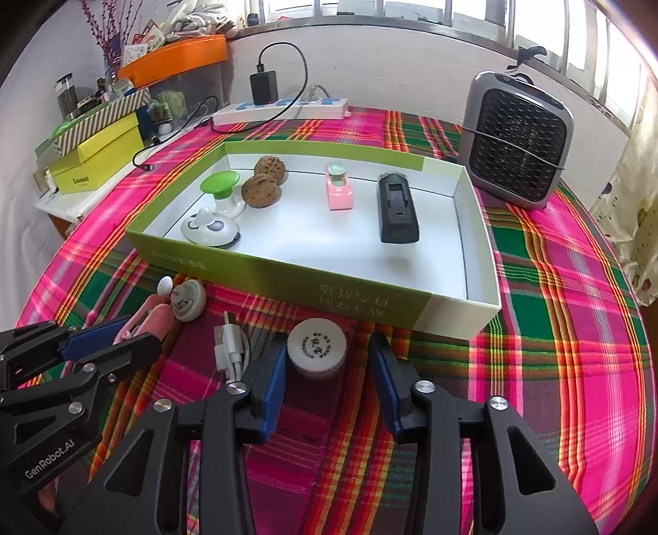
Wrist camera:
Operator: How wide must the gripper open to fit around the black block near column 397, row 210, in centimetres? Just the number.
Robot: 2.5
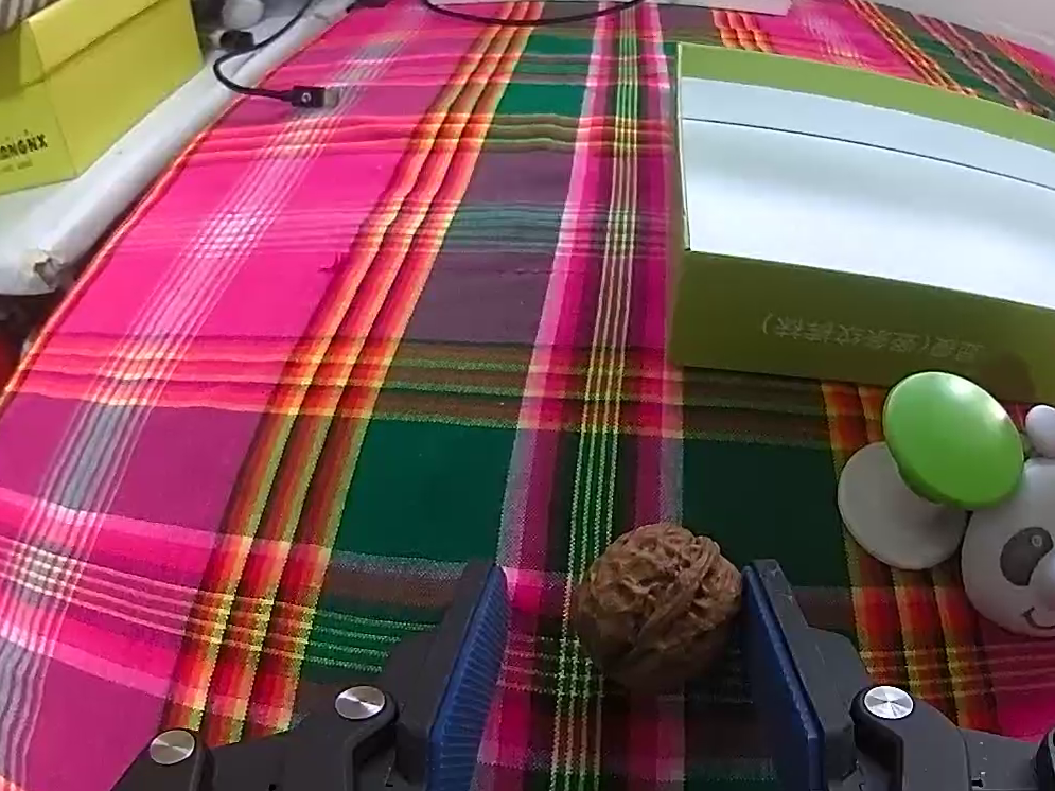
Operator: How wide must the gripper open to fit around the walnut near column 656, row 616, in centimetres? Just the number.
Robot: 3.0
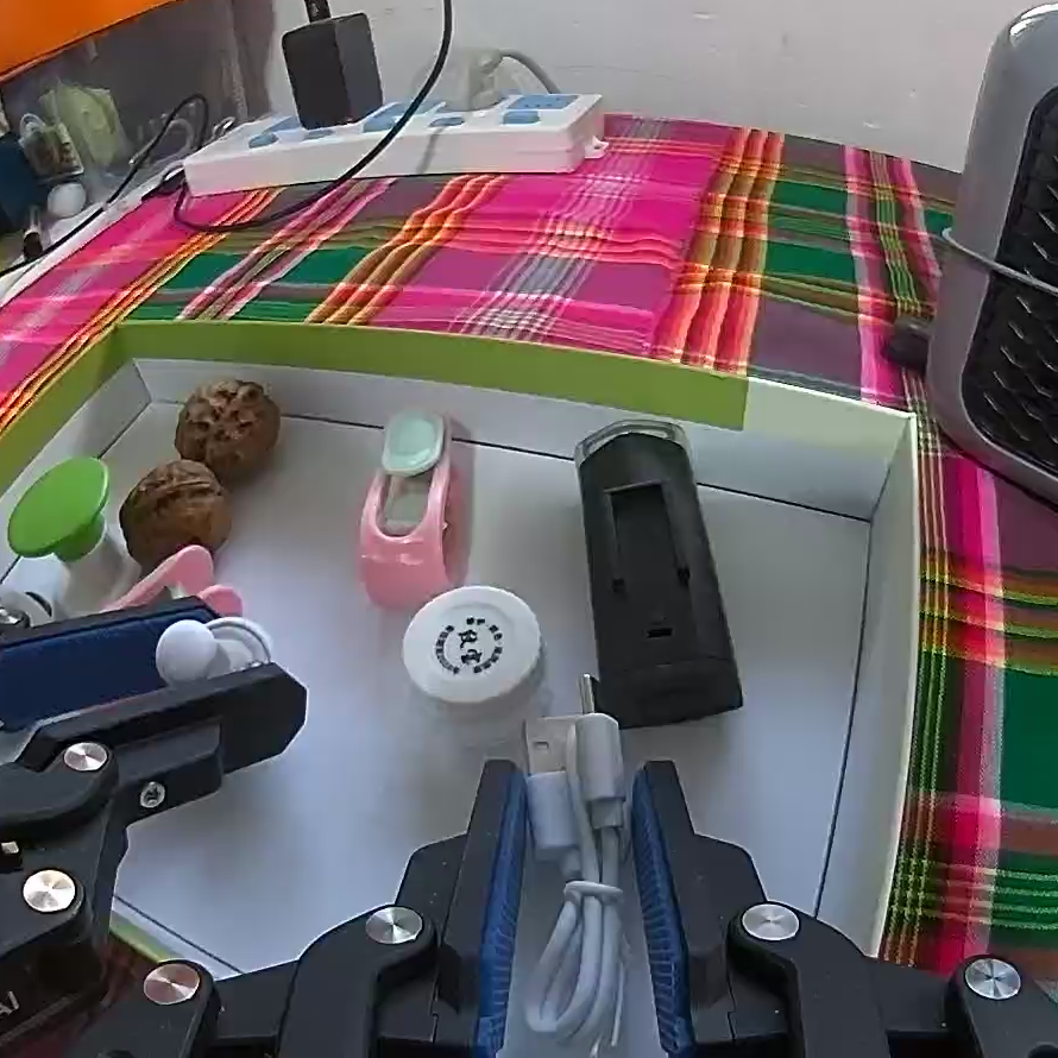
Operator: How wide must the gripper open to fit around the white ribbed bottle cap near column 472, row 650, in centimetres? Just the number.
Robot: 2.7
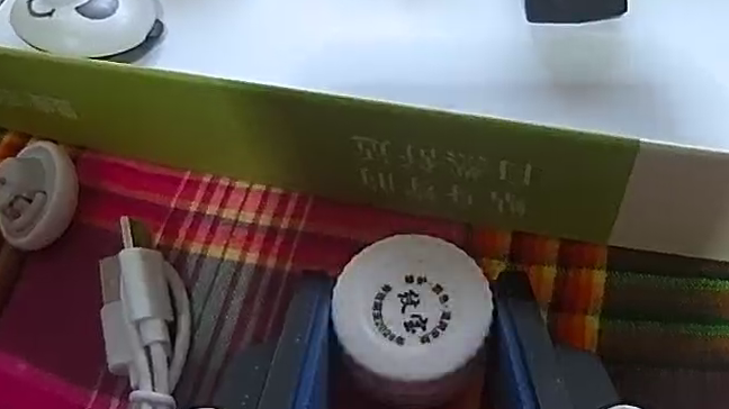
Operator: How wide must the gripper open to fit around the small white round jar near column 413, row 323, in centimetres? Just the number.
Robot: 2.6
